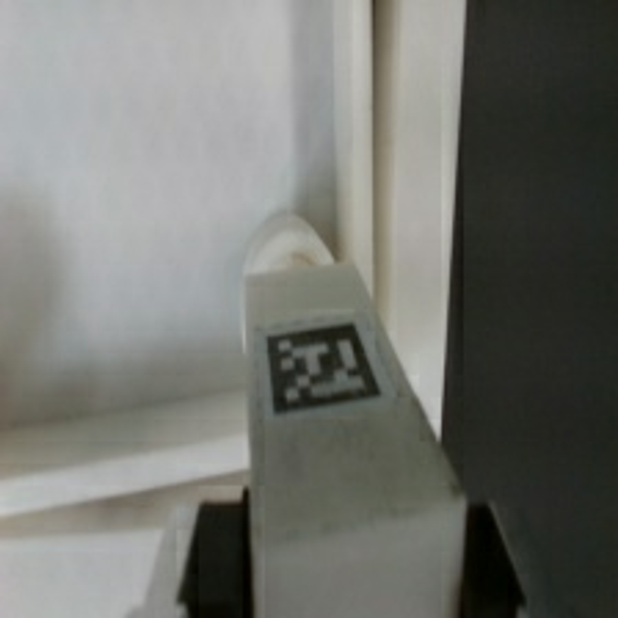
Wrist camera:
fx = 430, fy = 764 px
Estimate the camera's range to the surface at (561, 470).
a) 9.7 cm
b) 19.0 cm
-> b
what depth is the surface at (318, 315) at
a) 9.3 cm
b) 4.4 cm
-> a
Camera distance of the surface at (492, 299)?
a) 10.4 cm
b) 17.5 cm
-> b
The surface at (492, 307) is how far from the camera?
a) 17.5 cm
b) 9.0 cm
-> a
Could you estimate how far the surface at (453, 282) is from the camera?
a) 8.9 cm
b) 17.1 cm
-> b
